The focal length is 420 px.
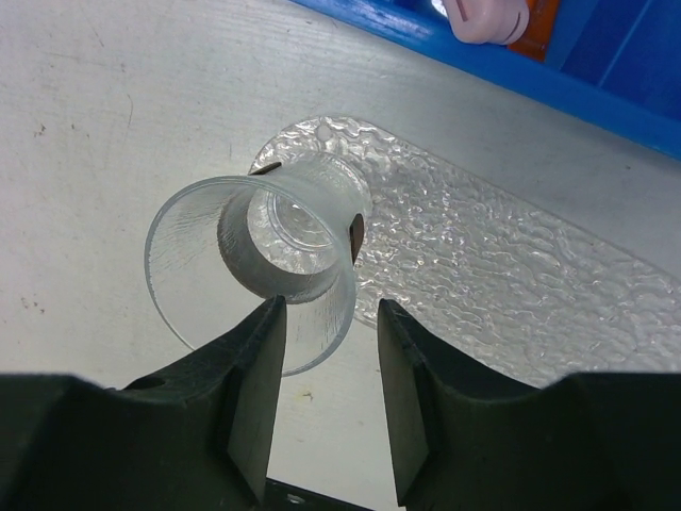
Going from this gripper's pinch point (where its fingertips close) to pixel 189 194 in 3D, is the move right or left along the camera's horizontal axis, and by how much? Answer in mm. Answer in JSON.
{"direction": "left", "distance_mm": 49}

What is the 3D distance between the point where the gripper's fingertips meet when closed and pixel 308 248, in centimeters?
12.2

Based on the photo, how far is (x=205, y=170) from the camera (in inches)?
10.35

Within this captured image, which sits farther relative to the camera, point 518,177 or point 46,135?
point 46,135

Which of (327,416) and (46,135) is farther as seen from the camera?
(327,416)

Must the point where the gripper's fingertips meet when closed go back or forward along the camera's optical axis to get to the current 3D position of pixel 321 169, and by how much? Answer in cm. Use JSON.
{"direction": "forward", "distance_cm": 8.2}

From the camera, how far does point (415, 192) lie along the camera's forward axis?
0.24 m

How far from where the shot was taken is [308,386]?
1.041 ft

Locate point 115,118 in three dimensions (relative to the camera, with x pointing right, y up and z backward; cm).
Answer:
(-14.0, 8.5, -26.1)

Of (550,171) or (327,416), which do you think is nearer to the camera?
(550,171)

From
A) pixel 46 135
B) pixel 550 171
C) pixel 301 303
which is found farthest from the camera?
pixel 46 135

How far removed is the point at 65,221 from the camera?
301 mm

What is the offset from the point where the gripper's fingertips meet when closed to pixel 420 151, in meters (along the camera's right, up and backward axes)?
(0.049, 0.075, -0.083)

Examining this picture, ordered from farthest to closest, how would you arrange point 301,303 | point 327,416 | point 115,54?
point 327,416, point 115,54, point 301,303

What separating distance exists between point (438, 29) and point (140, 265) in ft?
0.84

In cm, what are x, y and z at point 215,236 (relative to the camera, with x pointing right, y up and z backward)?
(-5.5, 0.8, -18.9)

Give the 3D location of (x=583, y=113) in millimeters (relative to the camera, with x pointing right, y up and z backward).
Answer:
(81, 46, -137)

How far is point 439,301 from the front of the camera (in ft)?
0.87

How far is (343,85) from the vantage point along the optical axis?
0.743ft

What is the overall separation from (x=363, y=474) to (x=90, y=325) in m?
0.25

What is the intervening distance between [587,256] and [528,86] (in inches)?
5.52

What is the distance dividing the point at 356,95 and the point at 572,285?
16.7cm

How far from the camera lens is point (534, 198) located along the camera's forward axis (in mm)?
230

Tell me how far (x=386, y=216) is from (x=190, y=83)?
138 millimetres

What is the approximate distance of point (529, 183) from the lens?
22.7 centimetres

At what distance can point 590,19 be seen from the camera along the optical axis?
0.19 m

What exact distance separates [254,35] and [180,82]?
0.05 meters
